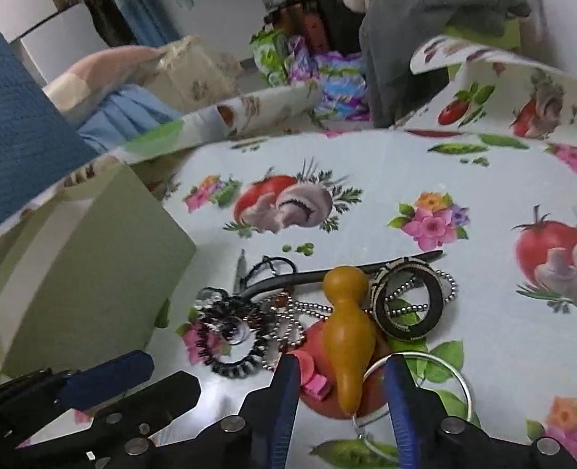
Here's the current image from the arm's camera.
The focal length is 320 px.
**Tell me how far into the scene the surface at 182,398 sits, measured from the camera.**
About 12.5 cm.

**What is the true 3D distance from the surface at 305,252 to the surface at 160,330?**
About 13.5 cm.

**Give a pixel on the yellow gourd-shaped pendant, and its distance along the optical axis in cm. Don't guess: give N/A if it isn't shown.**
349,334, 16.1 cm

